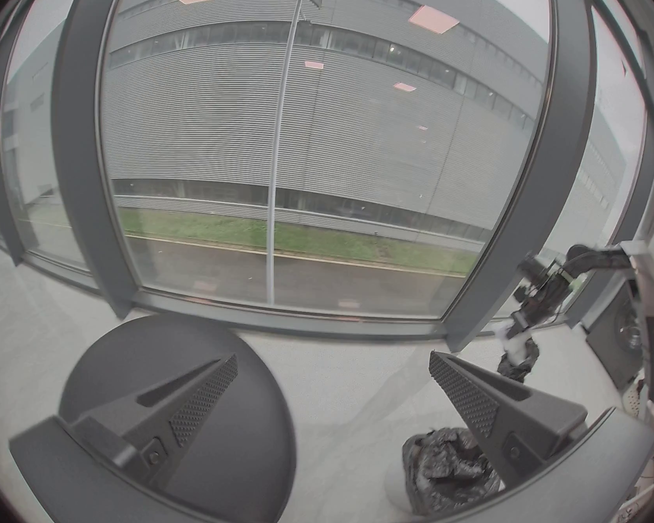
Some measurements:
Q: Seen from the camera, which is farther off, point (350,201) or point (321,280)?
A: Point (321,280).
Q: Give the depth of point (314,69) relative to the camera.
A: Approximately 35.2 centimetres.
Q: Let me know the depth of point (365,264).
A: Approximately 68.2 centimetres.
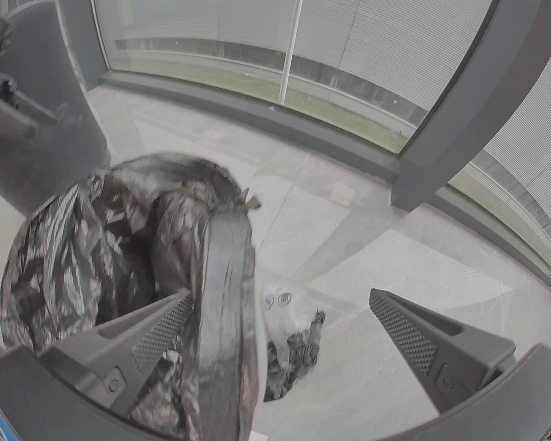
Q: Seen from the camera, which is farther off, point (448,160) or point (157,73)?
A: Point (157,73).
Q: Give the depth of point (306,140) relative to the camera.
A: Approximately 50.0 centimetres.
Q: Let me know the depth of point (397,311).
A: Approximately 7.0 centimetres.
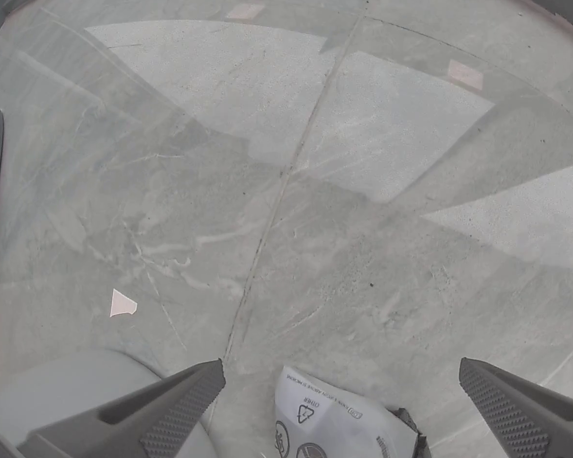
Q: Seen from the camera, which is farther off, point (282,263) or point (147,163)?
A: Point (147,163).
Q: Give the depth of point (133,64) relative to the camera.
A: Approximately 21.6 centimetres.
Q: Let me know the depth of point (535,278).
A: Approximately 13.0 centimetres.
